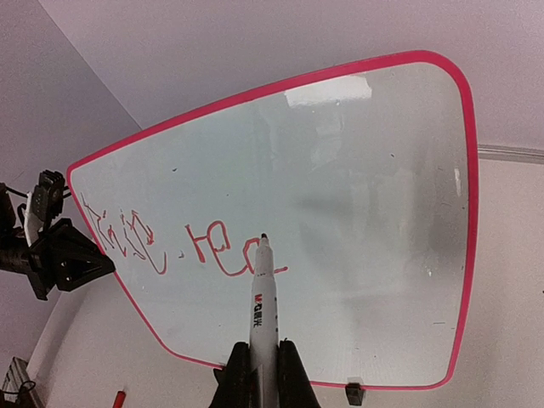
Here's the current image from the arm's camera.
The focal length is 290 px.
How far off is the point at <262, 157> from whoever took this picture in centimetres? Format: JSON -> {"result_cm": 16.9}
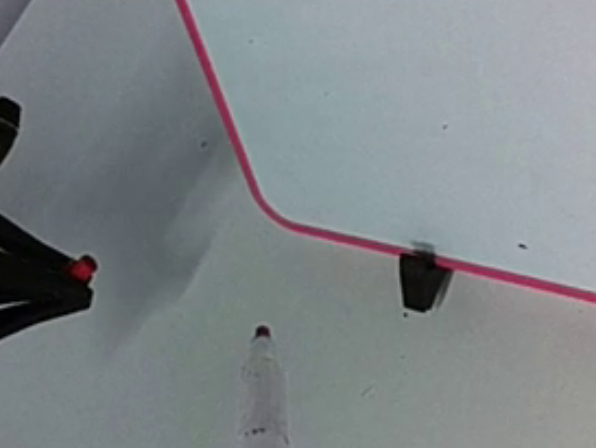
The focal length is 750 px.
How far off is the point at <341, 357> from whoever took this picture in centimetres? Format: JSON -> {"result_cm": 41.1}
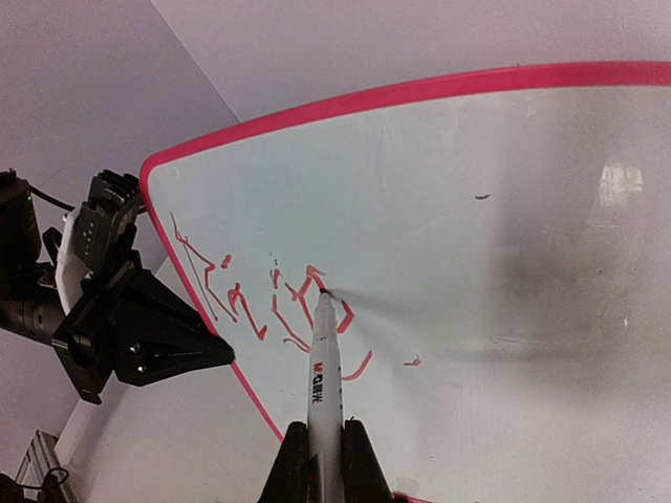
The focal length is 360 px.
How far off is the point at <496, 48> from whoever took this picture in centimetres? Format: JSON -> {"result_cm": 33.2}
